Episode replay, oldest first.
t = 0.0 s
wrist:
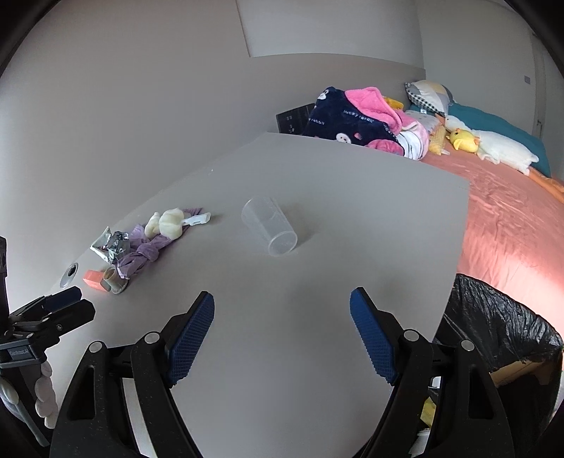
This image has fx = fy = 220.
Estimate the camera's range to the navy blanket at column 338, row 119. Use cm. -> 50 centimetres.
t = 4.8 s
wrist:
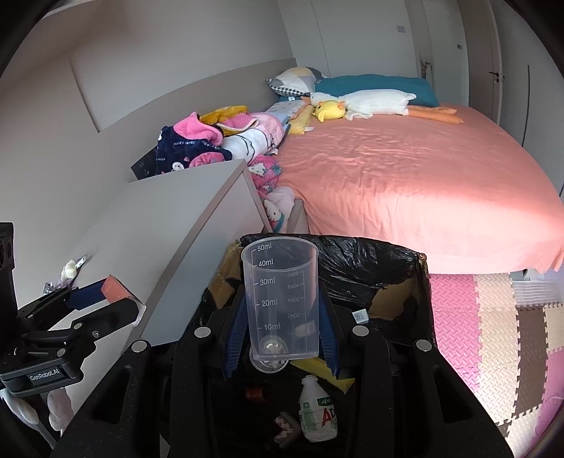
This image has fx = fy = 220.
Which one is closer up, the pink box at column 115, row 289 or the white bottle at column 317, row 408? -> The pink box.
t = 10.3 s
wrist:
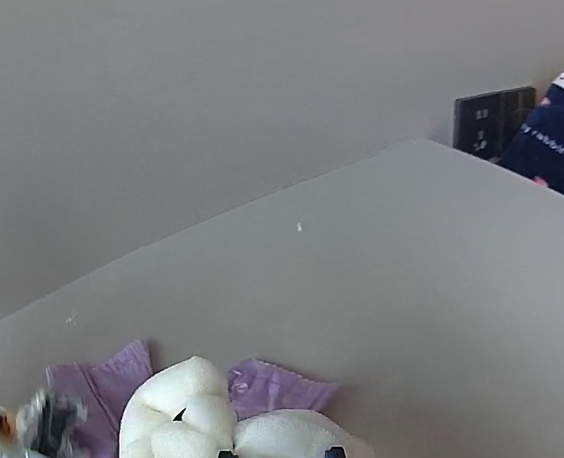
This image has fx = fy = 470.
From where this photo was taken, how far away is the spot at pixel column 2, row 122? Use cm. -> 26 centimetres.
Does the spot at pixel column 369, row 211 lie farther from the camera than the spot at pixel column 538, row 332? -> Yes.
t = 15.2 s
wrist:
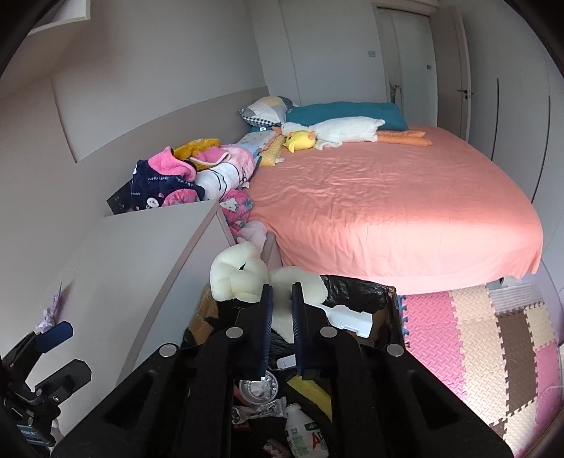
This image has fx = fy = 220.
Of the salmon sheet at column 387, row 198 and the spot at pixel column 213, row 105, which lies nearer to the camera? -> The salmon sheet at column 387, row 198.
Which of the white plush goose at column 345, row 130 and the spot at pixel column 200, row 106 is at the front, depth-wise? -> The spot at pixel column 200, row 106.
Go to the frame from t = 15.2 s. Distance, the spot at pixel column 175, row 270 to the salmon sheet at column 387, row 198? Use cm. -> 80 centimetres.
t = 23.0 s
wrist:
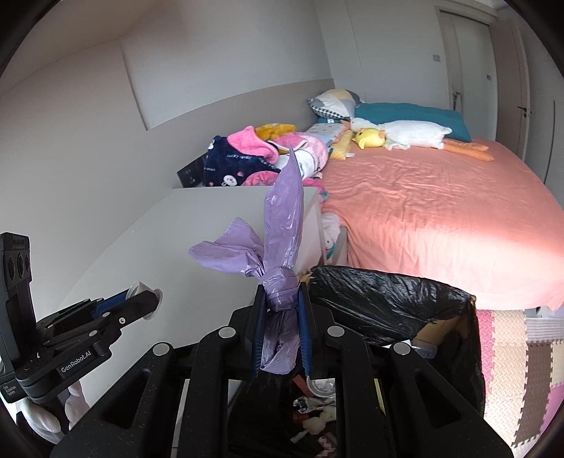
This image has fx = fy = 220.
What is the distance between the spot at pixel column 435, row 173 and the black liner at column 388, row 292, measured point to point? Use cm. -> 93 centimetres.
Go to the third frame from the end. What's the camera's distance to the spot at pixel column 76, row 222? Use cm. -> 31 centimetres.
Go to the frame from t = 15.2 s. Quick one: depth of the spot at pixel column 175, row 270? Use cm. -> 30 centimetres.
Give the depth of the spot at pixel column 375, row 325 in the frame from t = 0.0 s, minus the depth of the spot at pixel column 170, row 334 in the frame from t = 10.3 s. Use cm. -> -18 centimetres.
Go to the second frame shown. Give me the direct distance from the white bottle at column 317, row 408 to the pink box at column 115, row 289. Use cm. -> 36 centimetres.
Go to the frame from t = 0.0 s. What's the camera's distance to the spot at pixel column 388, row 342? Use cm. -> 7 centimetres.
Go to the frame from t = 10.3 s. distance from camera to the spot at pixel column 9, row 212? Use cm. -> 28 centimetres.
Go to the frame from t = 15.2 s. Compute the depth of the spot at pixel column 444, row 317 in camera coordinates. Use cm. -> 78 centimetres.
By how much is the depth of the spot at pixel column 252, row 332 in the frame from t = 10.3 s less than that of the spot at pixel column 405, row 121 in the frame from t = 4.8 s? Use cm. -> 78 centimetres.
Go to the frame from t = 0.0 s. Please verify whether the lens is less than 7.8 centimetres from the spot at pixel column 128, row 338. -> No.
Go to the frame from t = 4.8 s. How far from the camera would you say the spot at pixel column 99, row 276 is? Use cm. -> 28 centimetres.
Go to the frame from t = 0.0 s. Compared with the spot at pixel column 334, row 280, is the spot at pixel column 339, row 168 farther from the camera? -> Yes.
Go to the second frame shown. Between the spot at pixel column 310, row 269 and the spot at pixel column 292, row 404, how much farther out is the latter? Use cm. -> 22 centimetres.
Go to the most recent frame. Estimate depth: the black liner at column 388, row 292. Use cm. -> 34 centimetres.
